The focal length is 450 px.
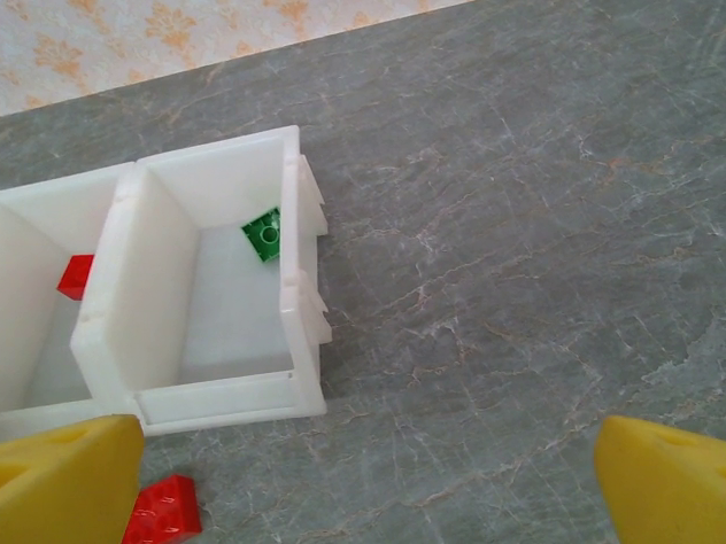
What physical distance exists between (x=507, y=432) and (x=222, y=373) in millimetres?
185

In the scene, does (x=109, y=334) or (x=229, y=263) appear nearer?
(x=109, y=334)

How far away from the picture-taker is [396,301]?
306 mm

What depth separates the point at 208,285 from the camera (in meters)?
0.34

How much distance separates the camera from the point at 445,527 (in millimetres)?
232

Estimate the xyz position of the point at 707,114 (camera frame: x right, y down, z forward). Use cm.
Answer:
(26.1, -12.0, 33.3)

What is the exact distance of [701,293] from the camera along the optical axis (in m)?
0.27

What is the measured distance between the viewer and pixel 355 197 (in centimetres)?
36.2

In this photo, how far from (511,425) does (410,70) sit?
1.111 feet

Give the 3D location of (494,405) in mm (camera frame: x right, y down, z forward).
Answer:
(76, 77, 258)

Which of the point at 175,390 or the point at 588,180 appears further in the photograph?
the point at 588,180

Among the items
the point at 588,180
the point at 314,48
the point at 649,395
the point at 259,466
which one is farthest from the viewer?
the point at 314,48

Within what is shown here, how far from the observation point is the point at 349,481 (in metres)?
0.25

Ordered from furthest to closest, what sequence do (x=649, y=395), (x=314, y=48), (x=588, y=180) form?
(x=314, y=48) → (x=588, y=180) → (x=649, y=395)

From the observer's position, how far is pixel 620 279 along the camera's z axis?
0.28m

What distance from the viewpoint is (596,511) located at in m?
0.22

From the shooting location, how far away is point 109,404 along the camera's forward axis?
256 mm

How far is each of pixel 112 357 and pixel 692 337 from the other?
1.074 feet

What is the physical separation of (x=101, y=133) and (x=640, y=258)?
0.53 metres

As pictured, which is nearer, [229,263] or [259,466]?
[259,466]

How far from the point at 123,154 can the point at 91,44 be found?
0.17 m

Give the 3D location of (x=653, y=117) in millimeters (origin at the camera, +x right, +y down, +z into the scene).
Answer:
(225, -120, 341)

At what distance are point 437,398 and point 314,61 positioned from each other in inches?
14.89
